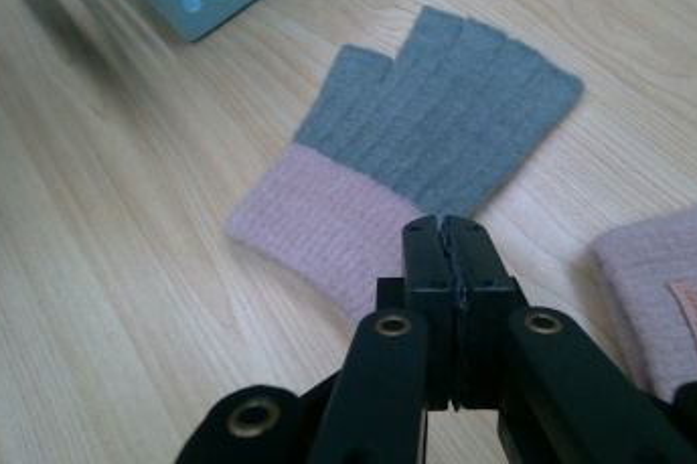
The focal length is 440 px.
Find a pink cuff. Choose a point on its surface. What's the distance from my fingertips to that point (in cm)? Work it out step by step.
Where the fingertips would meet: at (436, 254), depth ≈ 11.2 cm
Pink cuff: at (319, 229), depth ≈ 18.6 cm
Forward = object depth − fingertip depth = 18.6 − 11.2 = 7.4 cm
Right of the fingertips ≈ -4.4 cm
Down from the fingertips ≈ -0.5 cm
Straight-line distance = √(forward² + right² + down²) = √(7.4² + (-4.4)² + (-0.5)²) = 8.6 cm
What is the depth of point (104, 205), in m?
0.21
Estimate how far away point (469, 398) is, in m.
0.08
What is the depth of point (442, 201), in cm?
19.2
